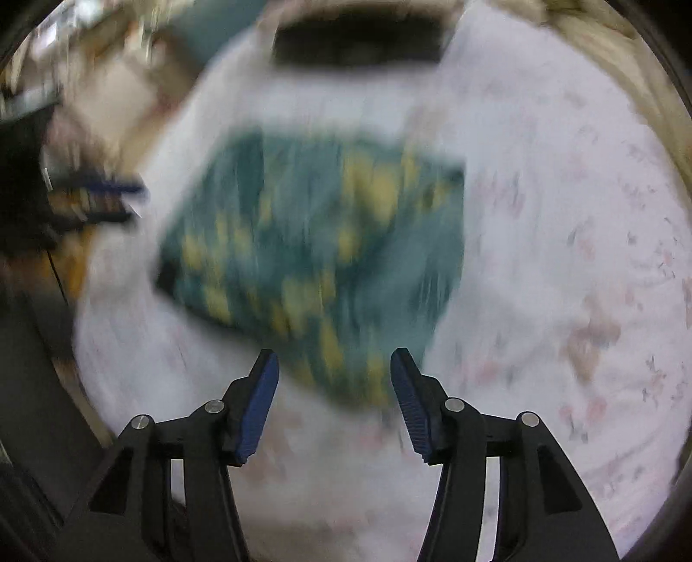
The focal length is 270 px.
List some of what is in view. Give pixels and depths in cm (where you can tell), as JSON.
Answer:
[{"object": "sheet", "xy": [540, 215], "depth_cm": 16.7}, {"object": "pants", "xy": [320, 255]}]

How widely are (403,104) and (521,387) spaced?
28.8cm

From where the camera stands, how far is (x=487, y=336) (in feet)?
0.529

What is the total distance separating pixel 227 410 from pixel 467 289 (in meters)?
0.165

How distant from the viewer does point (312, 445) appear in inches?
6.73

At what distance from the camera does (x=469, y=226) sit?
18.3 centimetres

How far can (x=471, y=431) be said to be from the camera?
0.063 meters

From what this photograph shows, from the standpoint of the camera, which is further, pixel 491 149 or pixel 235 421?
pixel 491 149

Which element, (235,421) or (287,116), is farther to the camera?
(287,116)

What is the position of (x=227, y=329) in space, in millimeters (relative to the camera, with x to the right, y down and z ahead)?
(-92, 35, 212)

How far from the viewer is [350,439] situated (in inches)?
6.54

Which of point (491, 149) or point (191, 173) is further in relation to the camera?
point (191, 173)

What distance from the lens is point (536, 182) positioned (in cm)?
17.4

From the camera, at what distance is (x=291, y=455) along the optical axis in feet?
0.563

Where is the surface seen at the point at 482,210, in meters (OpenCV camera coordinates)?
(0.117, -0.062, 0.182)

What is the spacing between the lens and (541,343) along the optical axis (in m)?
0.148

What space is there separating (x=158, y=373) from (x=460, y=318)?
283mm

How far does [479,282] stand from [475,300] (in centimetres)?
1.3
